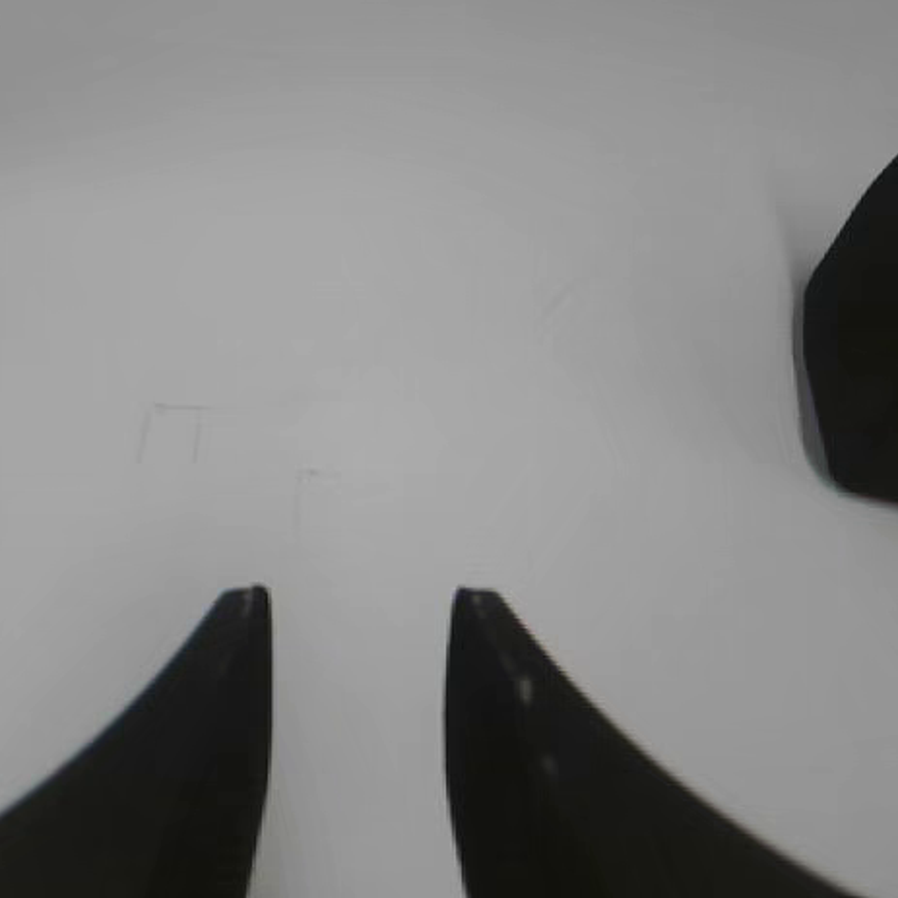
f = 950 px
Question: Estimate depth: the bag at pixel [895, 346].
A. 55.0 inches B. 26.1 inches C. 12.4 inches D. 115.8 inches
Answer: C. 12.4 inches

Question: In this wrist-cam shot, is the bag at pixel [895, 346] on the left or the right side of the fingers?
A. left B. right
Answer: B. right

